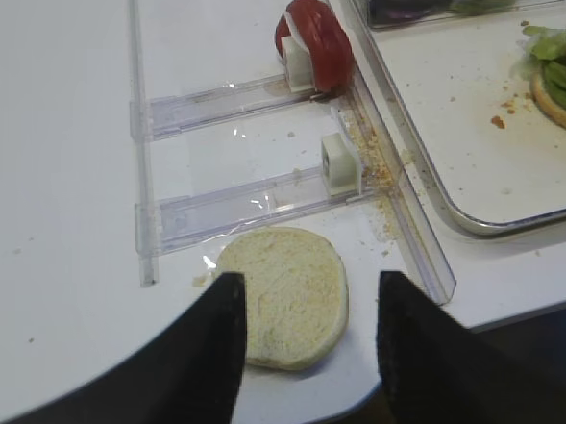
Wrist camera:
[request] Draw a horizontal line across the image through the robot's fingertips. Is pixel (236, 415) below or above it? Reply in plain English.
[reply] In the image, pixel (236, 415) is below the robot's fingertips.
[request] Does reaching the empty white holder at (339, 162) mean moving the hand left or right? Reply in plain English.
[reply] To line up with the empty white holder at (339, 162), the gripper must shift right.
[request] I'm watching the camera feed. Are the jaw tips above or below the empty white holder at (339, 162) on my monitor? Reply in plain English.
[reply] In the picture, the jaw tips are below the empty white holder at (339, 162).
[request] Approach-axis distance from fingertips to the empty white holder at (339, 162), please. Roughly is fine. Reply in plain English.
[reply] The fingertips would draw level with the empty white holder at (339, 162) after a forward move of 18 cm.
